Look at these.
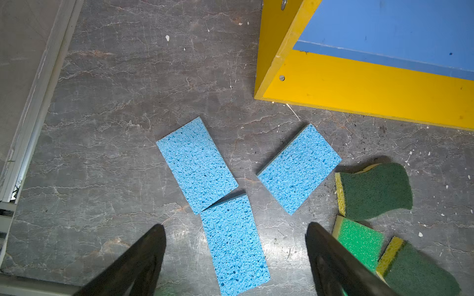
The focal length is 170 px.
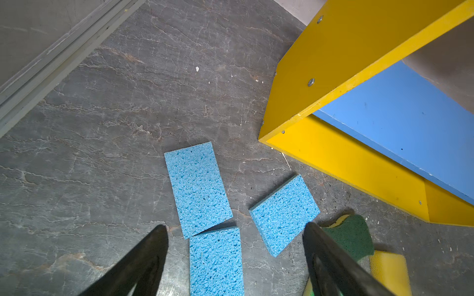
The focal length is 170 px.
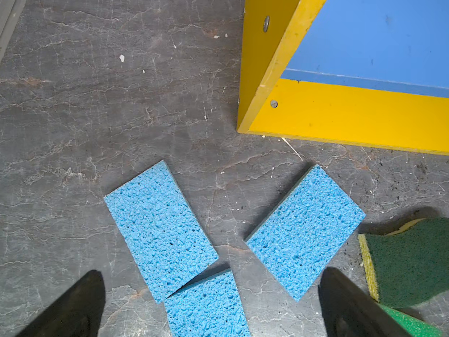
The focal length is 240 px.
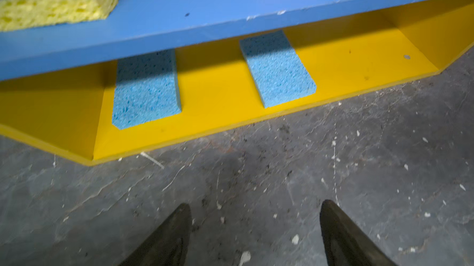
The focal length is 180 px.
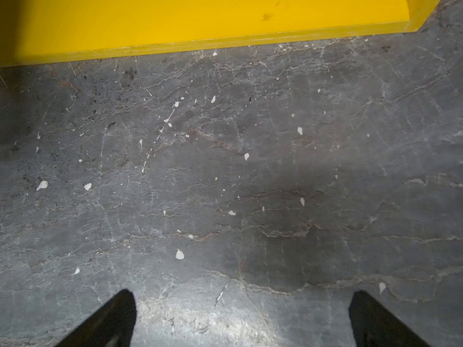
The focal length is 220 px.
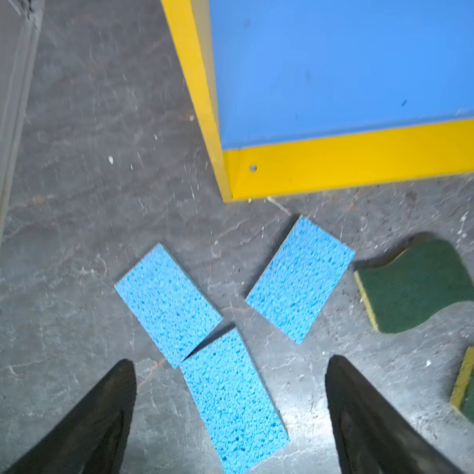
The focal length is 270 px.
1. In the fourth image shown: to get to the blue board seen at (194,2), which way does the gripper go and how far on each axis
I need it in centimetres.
4.4 centimeters left, 9.7 centimeters up, 8.9 centimeters forward
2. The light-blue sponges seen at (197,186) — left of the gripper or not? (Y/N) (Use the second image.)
Y
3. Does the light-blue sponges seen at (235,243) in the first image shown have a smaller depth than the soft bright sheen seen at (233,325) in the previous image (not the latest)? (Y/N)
N
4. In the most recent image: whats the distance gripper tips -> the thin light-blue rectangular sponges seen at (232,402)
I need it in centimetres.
around 23.4 centimeters
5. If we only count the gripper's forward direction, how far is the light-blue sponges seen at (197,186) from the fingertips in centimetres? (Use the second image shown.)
around 13.4 centimeters
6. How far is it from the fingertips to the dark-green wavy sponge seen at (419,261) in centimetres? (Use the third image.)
around 28.1 centimeters
